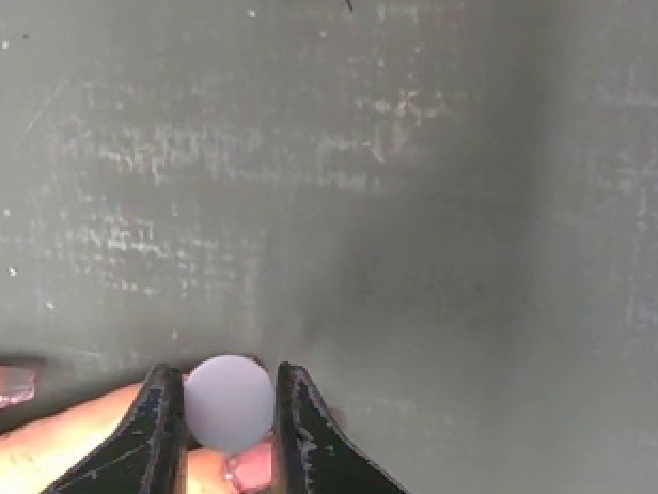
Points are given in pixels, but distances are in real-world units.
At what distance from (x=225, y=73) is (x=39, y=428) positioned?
90mm

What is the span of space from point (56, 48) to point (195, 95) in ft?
0.109

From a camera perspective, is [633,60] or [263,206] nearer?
[633,60]

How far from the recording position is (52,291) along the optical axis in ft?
0.631

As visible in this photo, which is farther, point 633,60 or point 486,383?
point 486,383

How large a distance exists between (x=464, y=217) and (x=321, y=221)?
2.8 centimetres

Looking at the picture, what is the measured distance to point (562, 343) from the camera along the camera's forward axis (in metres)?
0.161

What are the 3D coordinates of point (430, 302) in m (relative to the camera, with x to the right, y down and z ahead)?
(0.020, 0.011, 0.167)

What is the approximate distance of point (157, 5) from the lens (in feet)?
0.541

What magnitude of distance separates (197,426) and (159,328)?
0.198 feet

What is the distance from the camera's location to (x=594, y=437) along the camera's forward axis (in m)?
0.165

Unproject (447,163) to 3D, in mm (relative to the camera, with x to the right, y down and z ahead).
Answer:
(22, -15, 158)

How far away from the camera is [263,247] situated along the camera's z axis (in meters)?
0.173

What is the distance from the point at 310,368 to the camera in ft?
0.585

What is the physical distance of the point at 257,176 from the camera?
6.67 inches

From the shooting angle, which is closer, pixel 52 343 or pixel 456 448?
pixel 456 448

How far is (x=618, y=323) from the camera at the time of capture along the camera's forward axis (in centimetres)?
15.7

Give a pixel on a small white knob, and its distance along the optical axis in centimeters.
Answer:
[231,398], 13.0 centimeters
